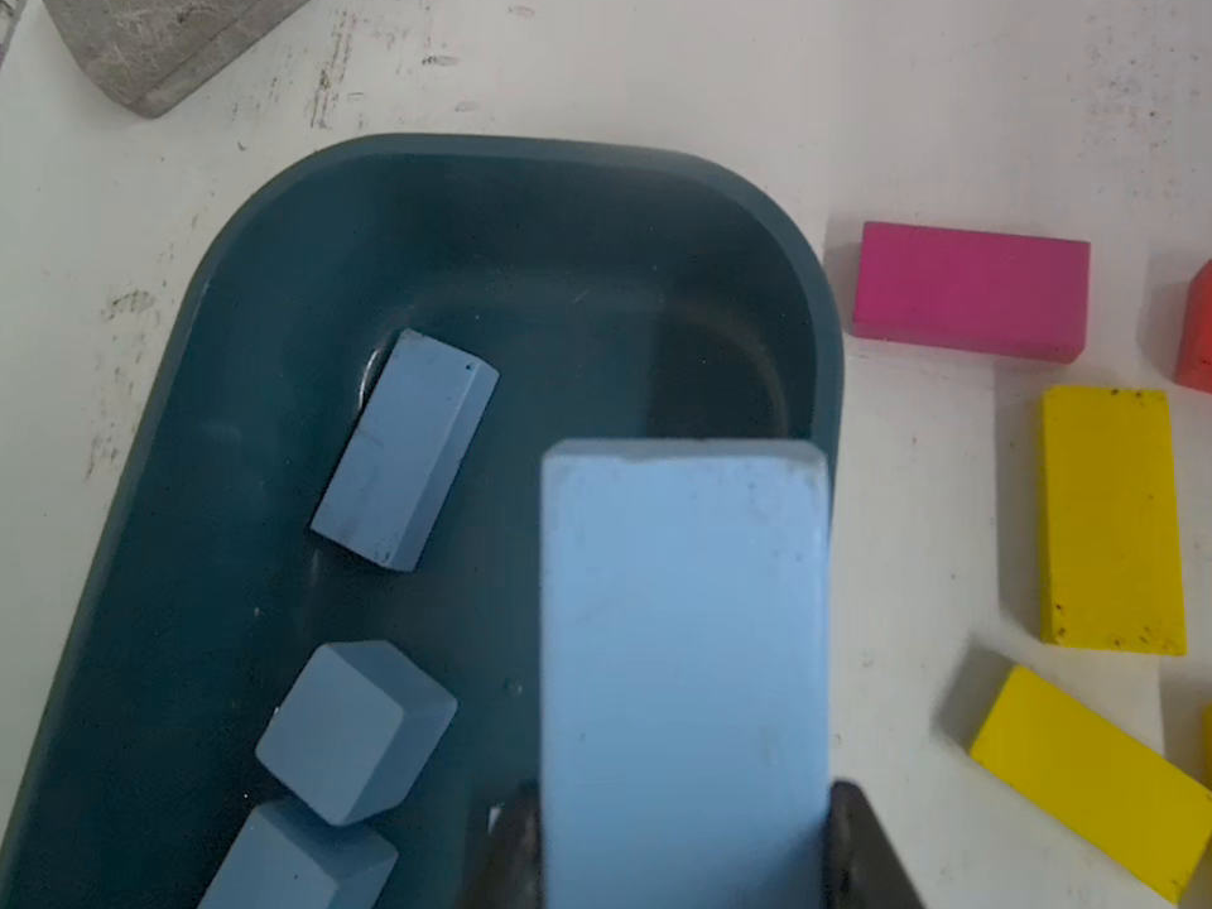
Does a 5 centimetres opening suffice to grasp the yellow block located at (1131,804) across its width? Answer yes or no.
yes
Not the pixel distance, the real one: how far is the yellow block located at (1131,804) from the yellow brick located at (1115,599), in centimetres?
approx. 4.2 centimetres
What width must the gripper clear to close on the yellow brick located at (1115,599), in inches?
approx. 1.2 inches
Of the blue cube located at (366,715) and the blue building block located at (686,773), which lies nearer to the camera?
the blue building block
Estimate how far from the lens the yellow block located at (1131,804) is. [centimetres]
approx. 19.2 centimetres
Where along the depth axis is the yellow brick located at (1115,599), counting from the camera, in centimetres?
approx. 20.2 centimetres
